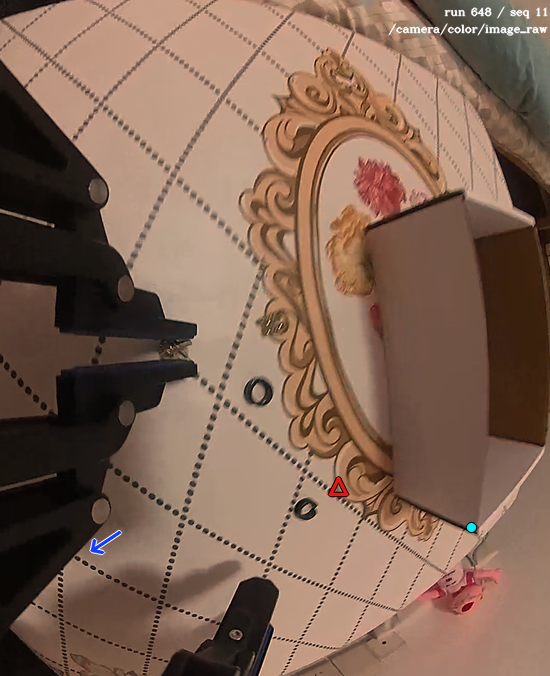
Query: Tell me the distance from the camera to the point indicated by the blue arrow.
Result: 108 mm
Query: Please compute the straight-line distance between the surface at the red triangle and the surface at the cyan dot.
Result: 84 mm
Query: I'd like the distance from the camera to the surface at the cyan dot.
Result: 126 mm
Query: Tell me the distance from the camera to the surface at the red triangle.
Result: 166 mm
